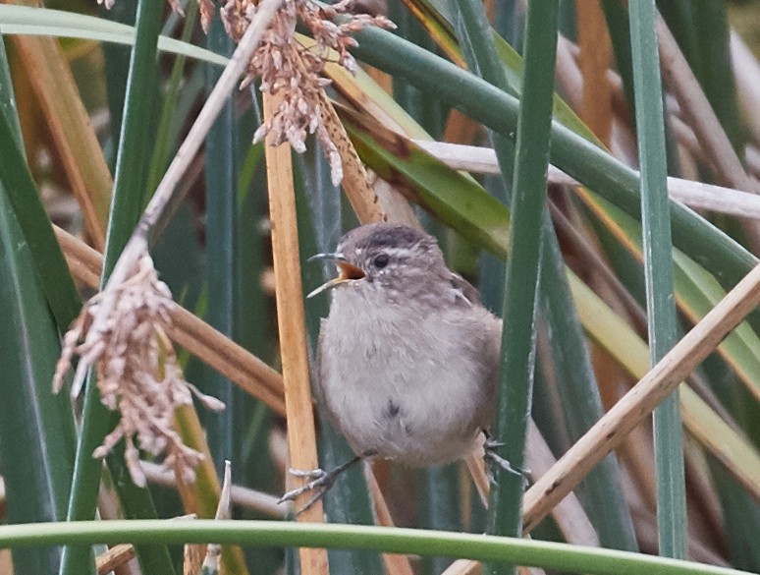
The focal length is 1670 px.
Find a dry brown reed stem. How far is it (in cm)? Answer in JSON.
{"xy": [291, 326], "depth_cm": 44.9}
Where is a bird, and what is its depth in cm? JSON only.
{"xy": [404, 355], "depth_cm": 49.3}
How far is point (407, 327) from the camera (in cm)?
49.7
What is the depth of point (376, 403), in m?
0.49
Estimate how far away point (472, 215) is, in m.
0.49
